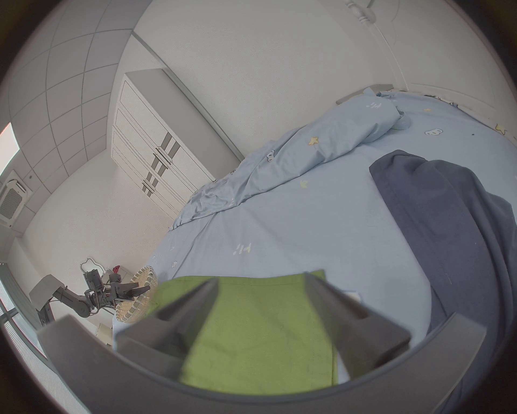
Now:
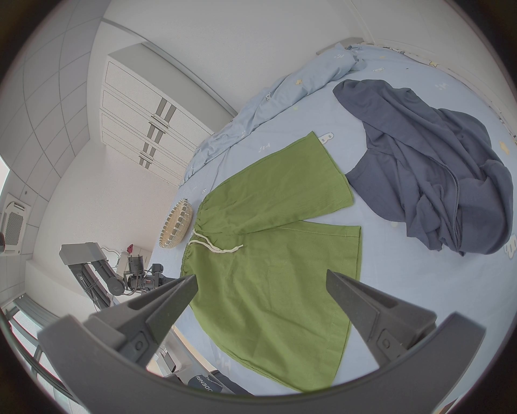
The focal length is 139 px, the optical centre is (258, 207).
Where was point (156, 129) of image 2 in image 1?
[159, 162]
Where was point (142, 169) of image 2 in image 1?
[144, 195]
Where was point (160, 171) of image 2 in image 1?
[160, 203]
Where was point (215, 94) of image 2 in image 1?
[225, 137]
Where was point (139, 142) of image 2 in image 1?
[143, 169]
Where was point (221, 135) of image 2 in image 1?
[211, 193]
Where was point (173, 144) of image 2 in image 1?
[175, 181]
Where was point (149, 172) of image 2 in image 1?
[150, 201]
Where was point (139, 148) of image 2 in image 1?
[143, 175]
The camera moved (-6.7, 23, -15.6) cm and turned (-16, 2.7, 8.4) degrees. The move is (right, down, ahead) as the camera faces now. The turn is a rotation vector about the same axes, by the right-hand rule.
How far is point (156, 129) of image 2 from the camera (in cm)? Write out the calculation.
Match in image 1: (159, 162)
Lens distortion: too large to triangulate
Depth by eye ≈ 127.2 cm
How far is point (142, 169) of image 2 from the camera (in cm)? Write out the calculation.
Match in image 1: (144, 195)
Lens distortion: too large to triangulate
Depth by eye ≈ 192.0 cm
